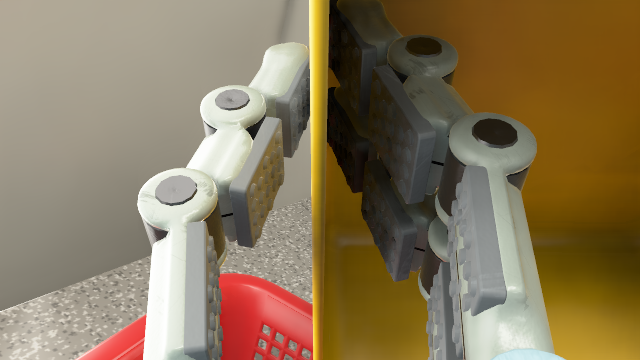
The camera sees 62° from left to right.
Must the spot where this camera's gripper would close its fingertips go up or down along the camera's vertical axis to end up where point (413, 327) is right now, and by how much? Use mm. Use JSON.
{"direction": "down", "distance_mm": 83}

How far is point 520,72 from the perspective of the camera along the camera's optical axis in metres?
0.174

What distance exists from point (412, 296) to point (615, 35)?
4.72 inches

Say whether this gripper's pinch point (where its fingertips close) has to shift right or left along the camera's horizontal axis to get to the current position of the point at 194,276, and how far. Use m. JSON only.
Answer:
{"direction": "left", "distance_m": 0.021}

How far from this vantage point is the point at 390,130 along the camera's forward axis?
106mm

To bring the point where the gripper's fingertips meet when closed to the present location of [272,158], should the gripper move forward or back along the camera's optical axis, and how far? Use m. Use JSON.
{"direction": "back", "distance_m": 0.028}

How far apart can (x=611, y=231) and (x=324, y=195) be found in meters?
0.192

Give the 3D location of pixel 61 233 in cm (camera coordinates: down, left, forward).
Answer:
(6.6, 31.9, 66.4)

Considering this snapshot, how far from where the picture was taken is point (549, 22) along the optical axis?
0.526ft

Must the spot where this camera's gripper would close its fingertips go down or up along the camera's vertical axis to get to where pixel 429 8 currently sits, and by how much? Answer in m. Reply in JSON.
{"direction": "up", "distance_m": 0.025}

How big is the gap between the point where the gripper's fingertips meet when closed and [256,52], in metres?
0.694

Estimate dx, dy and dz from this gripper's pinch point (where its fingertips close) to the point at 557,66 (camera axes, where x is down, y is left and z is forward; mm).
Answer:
(-12, -75, 28)

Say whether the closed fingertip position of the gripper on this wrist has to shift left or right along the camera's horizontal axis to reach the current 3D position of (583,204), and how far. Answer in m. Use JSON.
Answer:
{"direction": "right", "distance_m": 0.109}

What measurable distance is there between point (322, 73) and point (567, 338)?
0.597 feet

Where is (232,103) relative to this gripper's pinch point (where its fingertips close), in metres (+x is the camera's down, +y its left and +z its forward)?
(0.008, 0.020, -0.023)

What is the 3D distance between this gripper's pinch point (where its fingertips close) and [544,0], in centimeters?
7.1

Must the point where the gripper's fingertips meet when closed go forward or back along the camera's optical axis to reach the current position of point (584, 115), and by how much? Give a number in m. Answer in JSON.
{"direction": "forward", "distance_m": 0.044}

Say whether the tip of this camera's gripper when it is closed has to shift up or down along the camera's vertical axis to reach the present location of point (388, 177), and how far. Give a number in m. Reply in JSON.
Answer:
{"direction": "down", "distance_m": 0.024}

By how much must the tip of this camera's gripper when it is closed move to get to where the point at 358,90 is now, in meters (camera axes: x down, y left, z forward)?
(0.004, -0.008, -0.021)

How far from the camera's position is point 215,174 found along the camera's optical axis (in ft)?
0.348
